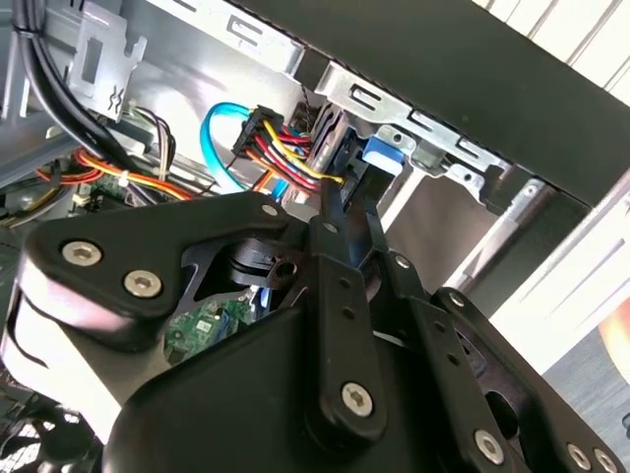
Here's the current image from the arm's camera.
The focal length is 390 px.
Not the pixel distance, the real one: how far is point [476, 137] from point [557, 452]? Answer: 10.4cm.
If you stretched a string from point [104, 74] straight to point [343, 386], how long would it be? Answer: 25.2cm.
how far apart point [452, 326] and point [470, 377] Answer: 1.7cm.
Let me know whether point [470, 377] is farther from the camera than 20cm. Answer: No.
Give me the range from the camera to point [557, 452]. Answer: 7.6cm.
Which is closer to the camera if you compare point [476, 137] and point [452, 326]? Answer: Point [452, 326].
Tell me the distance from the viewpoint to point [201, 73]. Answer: 29.4cm.
